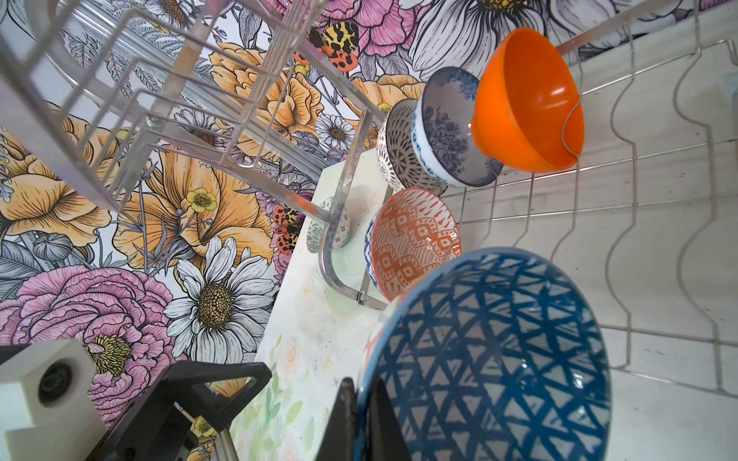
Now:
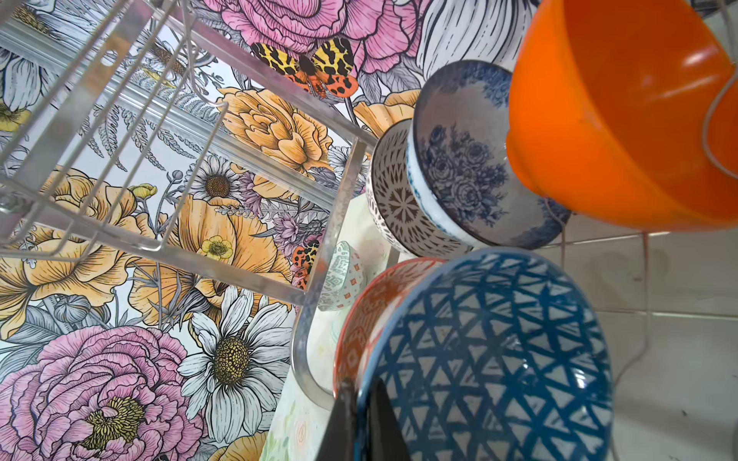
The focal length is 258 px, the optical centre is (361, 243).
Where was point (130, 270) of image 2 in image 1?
[114, 213]
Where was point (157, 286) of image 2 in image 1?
[142, 231]
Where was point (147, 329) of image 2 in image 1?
[132, 272]
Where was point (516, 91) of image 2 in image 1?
[479, 93]
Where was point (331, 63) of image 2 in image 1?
[338, 41]
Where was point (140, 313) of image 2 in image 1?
[125, 256]
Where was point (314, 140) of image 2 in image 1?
[305, 105]
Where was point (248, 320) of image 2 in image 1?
[231, 270]
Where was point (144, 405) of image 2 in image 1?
[131, 342]
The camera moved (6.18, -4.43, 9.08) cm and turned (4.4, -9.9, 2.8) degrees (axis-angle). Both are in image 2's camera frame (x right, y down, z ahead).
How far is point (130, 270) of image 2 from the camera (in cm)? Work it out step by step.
Match in image 1: (114, 213)
Lens distortion: small
Without the rotation = (114, 213) rotated by (-4.4, 9.9, -2.8) degrees = (188, 245)
Parallax in x = 188 - 130 = 58 px
Pixels from centre = 188 - 361 = -173 px
Depth = (focal length × move right - pixels from centre × move ahead) / parallax = (258 × 6.18 - (-173) × 9.08) / 58 = (1594.44 - (-1570.84)) / 58 = 3165.28 / 58 = 54.6 cm
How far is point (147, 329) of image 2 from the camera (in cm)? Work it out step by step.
Match in image 1: (132, 272)
Lens distortion: small
Without the rotation = (132, 272) rotated by (-4.4, 9.9, -2.8) degrees = (201, 296)
Parallax in x = 201 - 147 = 54 px
Pixels from centre = 201 - 361 = -160 px
Depth = (focal length × move right - pixels from centre × move ahead) / parallax = (258 × 6.18 - (-160) × 9.08) / 54 = (1594.44 - (-1452.8)) / 54 = 3047.24 / 54 = 56.4 cm
